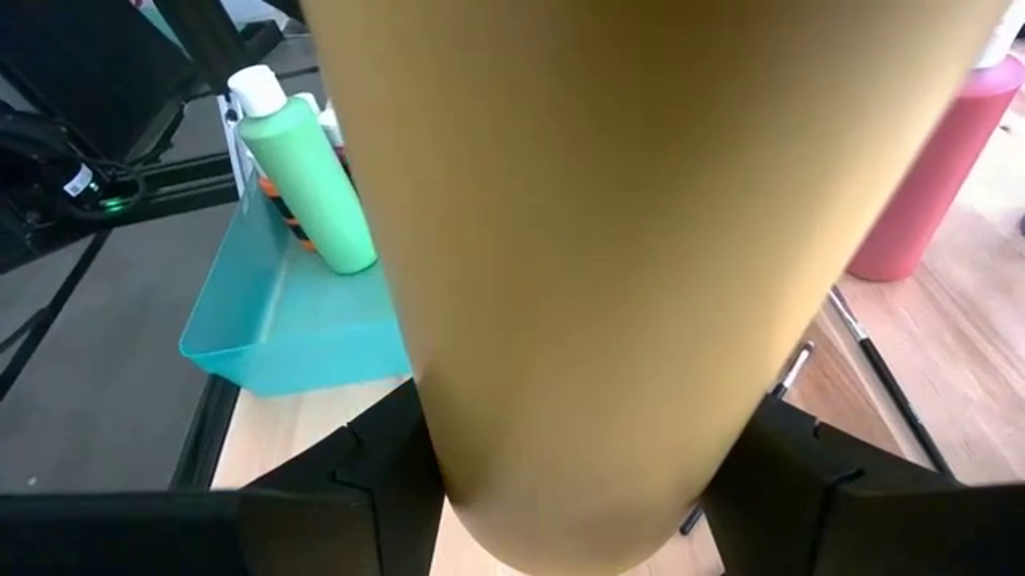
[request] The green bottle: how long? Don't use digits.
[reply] seventeen centimetres
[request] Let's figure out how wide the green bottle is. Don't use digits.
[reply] five centimetres
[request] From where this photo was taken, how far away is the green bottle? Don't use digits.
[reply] thirty-three centimetres
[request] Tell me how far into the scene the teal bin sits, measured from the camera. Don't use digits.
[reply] forty centimetres
